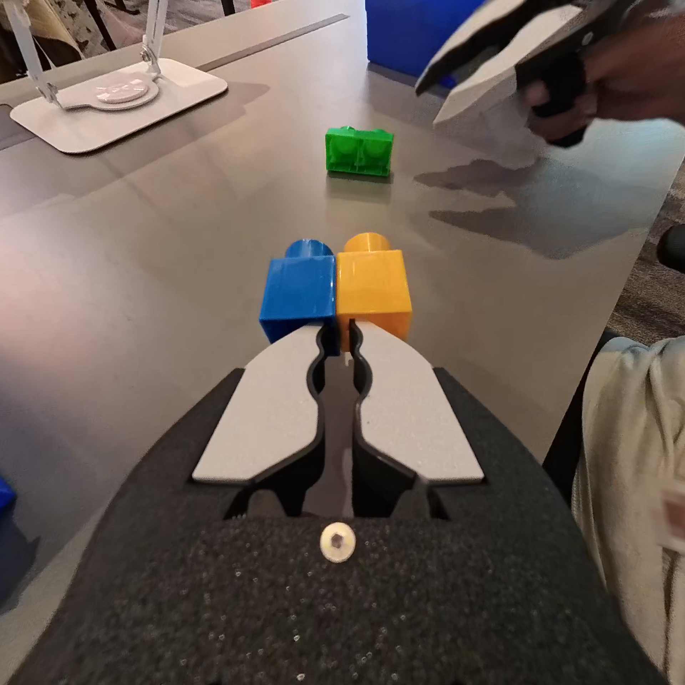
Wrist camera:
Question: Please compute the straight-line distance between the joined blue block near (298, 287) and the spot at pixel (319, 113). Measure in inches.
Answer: approximately 13.8 in

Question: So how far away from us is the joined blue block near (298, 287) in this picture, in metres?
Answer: approximately 0.125 m

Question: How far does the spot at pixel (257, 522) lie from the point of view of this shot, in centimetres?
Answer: approximately 5.2 cm

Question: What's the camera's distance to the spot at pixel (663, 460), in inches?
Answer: approximately 9.7 in

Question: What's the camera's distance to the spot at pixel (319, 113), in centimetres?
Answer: approximately 35.8 cm

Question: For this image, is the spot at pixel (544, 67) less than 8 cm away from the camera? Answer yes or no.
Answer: no

